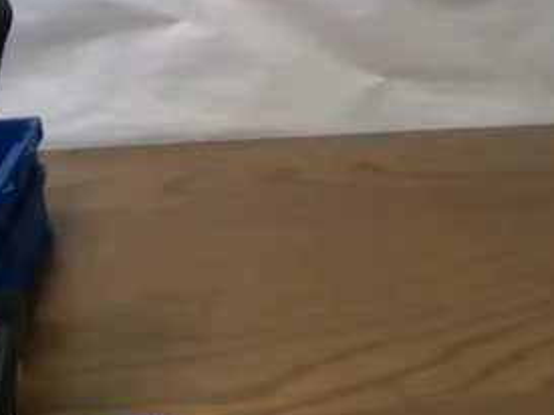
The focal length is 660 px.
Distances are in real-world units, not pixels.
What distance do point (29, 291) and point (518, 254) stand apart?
32.7 centimetres

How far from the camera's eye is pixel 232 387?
0.344m

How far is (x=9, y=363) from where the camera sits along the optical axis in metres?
0.206

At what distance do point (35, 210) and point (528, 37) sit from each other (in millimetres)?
462

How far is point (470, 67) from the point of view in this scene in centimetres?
62.5

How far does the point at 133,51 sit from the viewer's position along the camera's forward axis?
57.2 centimetres

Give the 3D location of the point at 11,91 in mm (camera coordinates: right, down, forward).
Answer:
(-230, -100, 575)

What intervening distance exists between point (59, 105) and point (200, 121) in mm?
125

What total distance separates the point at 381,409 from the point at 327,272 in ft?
0.405

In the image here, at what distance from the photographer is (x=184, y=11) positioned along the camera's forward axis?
0.561 metres

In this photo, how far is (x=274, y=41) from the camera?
1.918 ft

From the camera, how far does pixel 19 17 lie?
0.545 metres

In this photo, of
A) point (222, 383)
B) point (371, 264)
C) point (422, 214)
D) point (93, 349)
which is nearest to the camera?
point (222, 383)

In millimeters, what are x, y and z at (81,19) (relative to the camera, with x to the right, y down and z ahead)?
(-162, -156, 552)

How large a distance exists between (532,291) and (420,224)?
103mm

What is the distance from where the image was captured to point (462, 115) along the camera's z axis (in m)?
0.652

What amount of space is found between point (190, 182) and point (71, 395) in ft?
0.811

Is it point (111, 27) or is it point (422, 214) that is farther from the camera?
point (111, 27)

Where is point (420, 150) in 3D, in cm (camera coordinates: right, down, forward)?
(13.3, -5.3, 61.3)

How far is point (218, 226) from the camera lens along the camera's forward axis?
19.32 inches

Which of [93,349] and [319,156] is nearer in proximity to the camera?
[93,349]

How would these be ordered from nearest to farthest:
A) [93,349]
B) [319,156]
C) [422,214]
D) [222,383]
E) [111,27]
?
[222,383] < [93,349] < [422,214] < [111,27] < [319,156]

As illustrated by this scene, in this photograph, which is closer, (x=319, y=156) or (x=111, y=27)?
(x=111, y=27)
